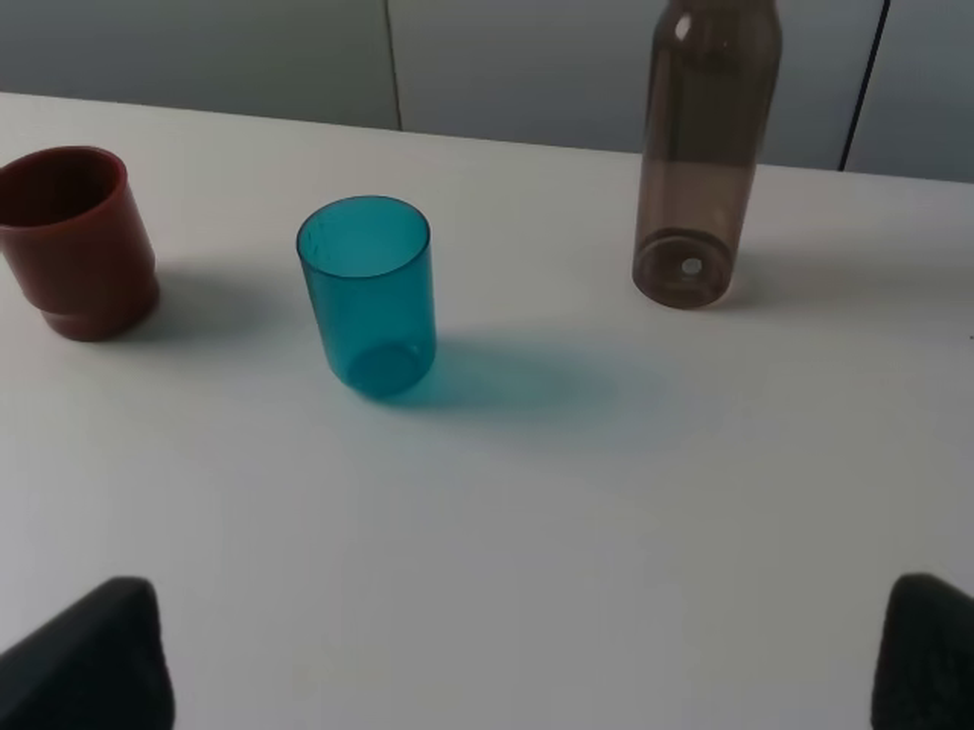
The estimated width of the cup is 6.6 centimeters.
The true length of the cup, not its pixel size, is 11.3 centimeters.
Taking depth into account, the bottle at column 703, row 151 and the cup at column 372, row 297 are 19.7 centimeters apart.
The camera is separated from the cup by 48.0 centimeters.
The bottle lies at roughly 50.7 centimeters from the camera.
